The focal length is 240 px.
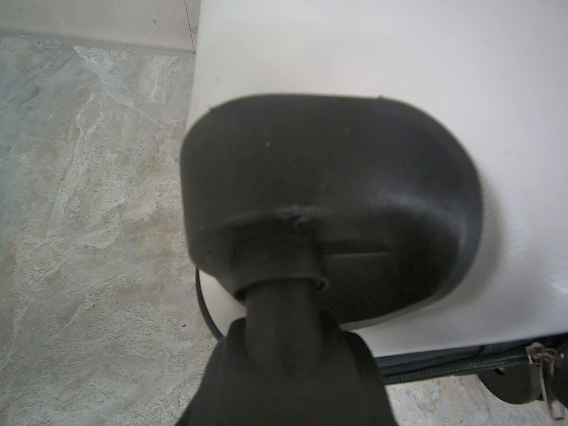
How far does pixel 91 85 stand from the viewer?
0.34m

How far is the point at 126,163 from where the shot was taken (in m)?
0.30

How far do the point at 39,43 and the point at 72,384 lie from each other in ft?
1.44

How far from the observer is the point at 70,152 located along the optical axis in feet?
0.96

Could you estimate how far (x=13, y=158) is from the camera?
27.9 centimetres

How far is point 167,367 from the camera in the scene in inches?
8.46

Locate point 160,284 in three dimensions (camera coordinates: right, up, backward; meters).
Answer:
(-0.128, -0.070, -0.244)

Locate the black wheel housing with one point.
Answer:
(323, 185)

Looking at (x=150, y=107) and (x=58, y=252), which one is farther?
(x=150, y=107)

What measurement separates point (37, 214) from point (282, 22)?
0.33 meters

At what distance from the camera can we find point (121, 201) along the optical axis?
27.6 centimetres

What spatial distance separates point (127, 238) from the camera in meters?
0.26

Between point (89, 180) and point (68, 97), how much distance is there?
0.13 m

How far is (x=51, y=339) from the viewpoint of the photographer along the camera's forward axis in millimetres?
212

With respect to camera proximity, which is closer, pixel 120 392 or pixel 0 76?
pixel 120 392

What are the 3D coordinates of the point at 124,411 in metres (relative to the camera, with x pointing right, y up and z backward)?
(-0.138, -0.161, -0.198)

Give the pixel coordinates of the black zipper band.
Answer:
(452, 367)

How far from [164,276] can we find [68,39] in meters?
0.39

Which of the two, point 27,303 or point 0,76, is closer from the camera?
point 27,303
